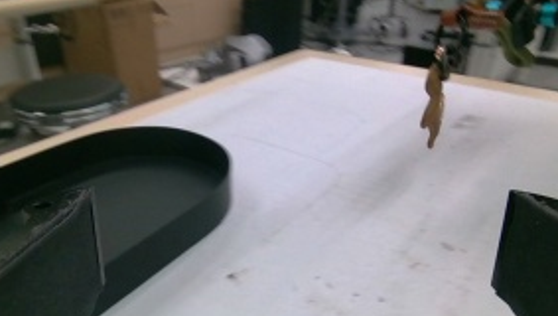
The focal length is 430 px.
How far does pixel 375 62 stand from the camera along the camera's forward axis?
2.696 feet

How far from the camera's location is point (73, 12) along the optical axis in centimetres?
219.0

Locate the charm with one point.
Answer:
(432,111)

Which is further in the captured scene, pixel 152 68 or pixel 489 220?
pixel 152 68

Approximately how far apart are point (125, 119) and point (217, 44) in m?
3.153

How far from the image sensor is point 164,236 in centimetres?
24.8

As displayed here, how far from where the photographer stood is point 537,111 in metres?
0.531

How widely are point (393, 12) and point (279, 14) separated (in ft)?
9.952

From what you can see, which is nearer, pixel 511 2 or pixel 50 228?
pixel 50 228

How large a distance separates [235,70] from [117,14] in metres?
0.772

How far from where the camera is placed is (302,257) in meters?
0.272

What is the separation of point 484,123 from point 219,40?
327.1 cm

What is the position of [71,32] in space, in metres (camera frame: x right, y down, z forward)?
(-1.120, -0.676, 2.272)

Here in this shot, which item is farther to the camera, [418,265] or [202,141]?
[202,141]

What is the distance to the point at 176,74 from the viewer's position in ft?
9.590

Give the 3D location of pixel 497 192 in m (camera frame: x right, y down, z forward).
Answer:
(0.177, 0.028, 0.355)

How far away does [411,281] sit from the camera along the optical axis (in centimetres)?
25.7

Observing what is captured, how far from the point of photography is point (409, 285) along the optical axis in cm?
25.4
